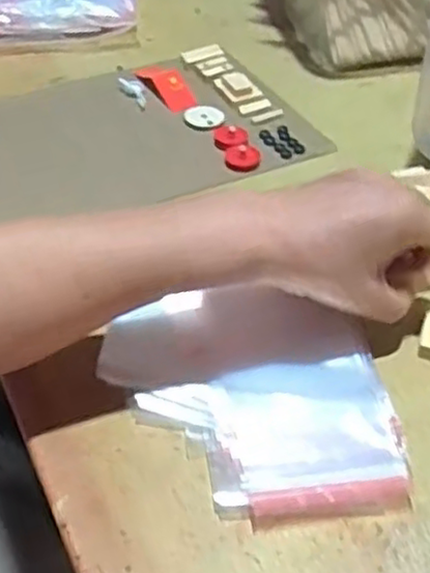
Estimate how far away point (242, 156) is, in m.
0.575
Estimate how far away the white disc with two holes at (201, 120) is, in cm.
62.7
